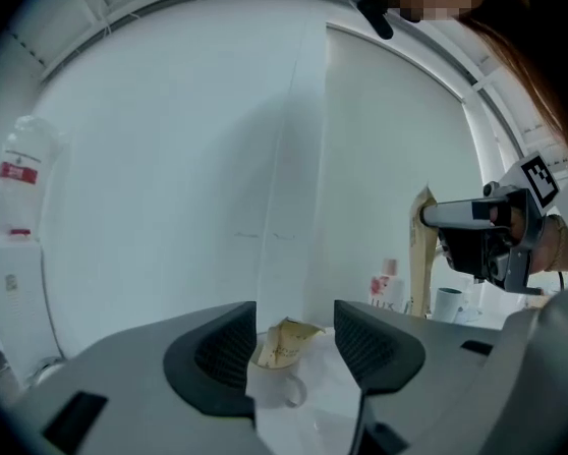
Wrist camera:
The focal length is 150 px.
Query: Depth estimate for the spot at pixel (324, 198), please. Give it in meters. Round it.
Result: 0.50
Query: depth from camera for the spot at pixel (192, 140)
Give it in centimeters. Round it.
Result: 33
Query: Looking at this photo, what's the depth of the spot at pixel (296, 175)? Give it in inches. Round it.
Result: 17
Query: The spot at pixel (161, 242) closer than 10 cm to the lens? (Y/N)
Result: N
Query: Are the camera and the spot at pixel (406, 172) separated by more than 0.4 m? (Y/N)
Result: Y
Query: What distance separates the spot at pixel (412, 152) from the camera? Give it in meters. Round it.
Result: 0.57
